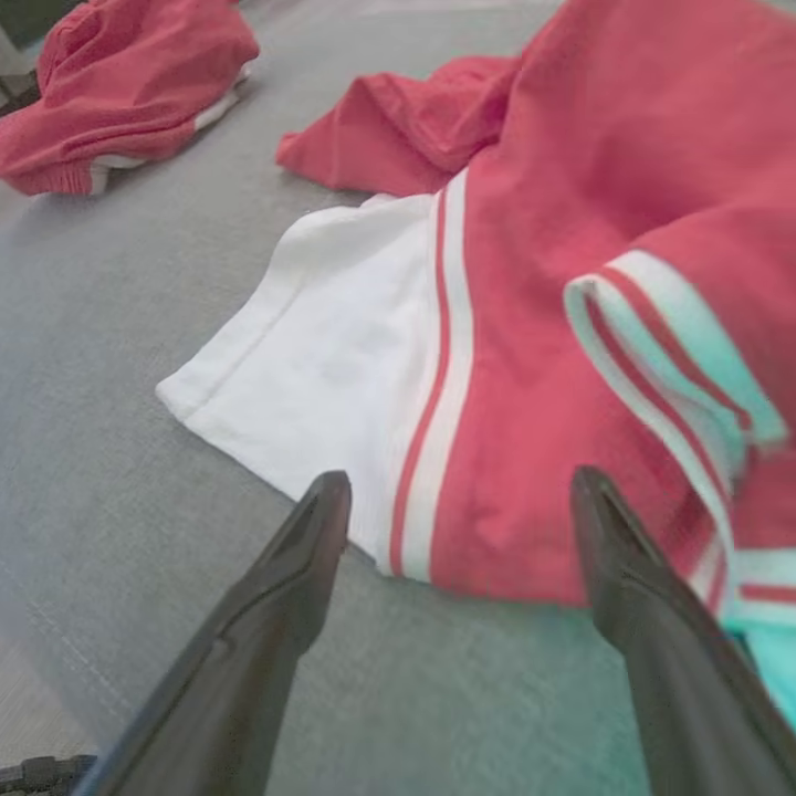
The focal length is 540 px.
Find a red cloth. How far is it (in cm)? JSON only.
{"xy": [144, 59], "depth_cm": 31.3}
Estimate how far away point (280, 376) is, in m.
0.200
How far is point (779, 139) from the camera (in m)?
0.135
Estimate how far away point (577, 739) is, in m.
0.124
